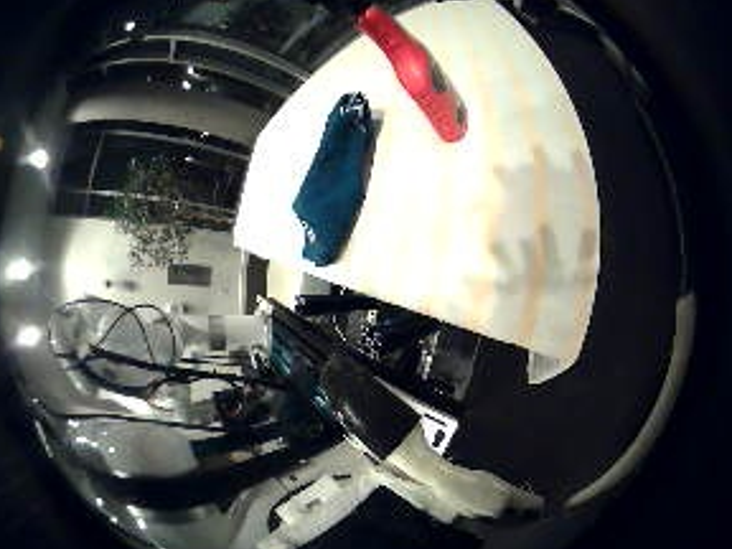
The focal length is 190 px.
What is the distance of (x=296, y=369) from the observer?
0.399 metres

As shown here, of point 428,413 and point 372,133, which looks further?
point 372,133

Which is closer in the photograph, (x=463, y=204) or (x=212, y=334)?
(x=463, y=204)

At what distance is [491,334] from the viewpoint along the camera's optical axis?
21.4 centimetres

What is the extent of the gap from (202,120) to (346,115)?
302.1 cm

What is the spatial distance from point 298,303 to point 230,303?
123.86 inches

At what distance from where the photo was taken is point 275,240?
62.5 cm

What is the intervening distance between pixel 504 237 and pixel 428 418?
0.783ft

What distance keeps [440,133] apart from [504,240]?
175mm

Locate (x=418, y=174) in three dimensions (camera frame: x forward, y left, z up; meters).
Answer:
(0.296, -0.090, 0.167)

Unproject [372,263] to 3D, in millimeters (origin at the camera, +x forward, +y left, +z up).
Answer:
(349, -12, 21)

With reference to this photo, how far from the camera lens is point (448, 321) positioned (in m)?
0.255

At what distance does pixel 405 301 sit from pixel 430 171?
0.213m

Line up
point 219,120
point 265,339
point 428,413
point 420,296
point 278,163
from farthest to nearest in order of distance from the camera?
point 219,120 → point 278,163 → point 265,339 → point 420,296 → point 428,413

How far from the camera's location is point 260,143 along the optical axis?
3.292 ft

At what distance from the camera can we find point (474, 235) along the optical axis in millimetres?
238

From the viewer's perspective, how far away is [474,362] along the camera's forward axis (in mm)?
510

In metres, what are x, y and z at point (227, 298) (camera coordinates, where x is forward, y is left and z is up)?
(2.747, 2.312, -0.424)

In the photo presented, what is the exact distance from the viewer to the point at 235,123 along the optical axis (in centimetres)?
185.3

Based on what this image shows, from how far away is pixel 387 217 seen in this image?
0.333 m

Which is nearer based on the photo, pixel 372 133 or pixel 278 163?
pixel 372 133

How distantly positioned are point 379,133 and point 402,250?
26.8 cm

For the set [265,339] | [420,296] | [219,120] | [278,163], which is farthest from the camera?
[219,120]
